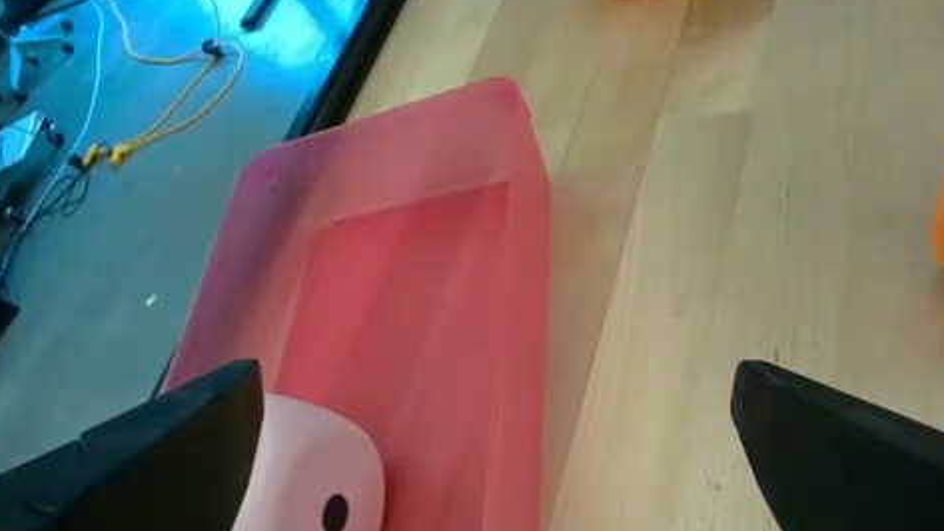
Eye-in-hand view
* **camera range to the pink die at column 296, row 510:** 25 cm.
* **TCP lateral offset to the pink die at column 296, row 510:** Left 6 cm.
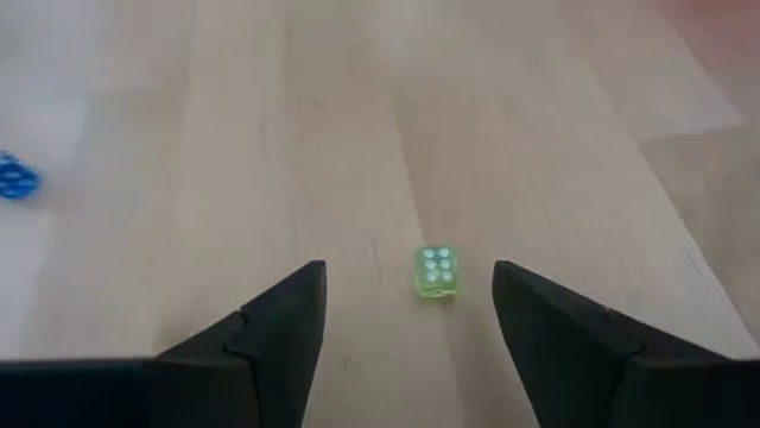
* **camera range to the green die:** 13 cm.
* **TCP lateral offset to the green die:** Right 1 cm.
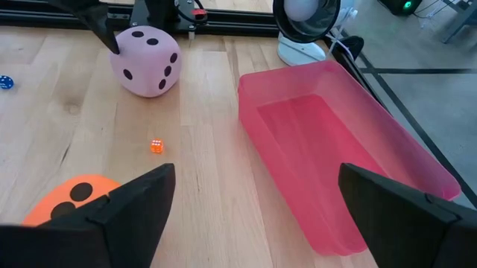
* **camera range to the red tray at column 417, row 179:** 32 cm.
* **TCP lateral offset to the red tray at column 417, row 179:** Right 23 cm.
